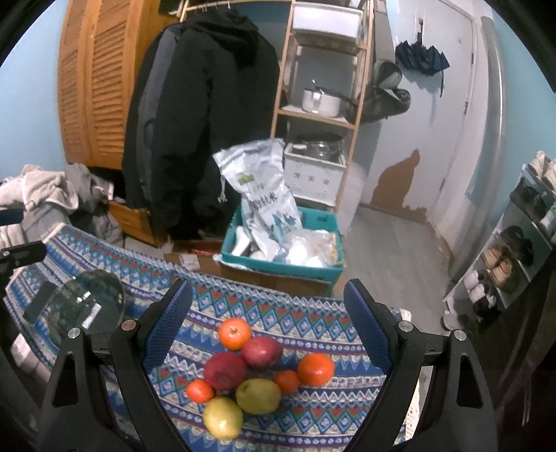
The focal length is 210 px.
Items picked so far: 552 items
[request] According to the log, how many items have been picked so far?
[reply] 552 items
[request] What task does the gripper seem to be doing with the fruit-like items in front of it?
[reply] Picking up or sorting them
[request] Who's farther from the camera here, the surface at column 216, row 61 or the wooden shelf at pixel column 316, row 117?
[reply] The wooden shelf at pixel column 316, row 117 is the farther one.
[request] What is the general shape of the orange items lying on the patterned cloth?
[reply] Round, like balls
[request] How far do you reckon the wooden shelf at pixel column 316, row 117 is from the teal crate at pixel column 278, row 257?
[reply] Close to 48.8 cm.
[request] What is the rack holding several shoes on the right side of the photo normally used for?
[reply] It is used for storing shoes and keeping them tidy.
